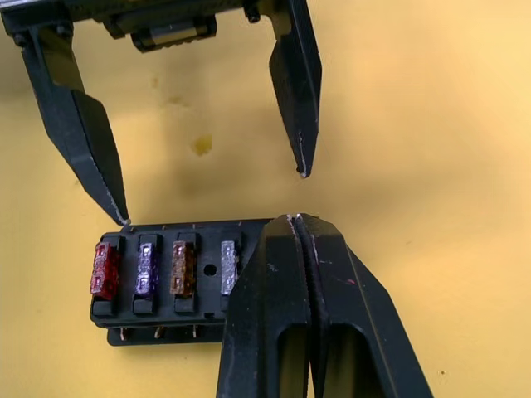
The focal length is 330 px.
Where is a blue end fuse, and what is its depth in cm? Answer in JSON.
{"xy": [146, 277], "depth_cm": 11.6}
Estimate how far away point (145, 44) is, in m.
0.137
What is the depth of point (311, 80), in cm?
12.1
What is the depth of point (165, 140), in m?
0.173
